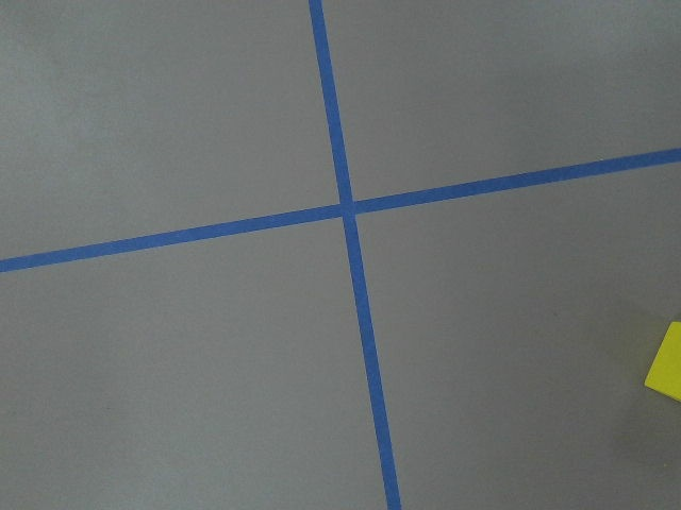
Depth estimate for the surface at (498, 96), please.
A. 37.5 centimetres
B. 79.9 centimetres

A

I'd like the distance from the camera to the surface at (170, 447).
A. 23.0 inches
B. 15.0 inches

B

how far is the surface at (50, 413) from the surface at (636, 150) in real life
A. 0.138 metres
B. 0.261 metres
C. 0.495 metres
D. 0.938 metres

C

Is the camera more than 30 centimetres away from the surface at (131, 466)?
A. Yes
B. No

A

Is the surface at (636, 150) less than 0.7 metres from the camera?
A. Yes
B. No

A

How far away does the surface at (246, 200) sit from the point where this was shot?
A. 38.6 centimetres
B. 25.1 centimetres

A

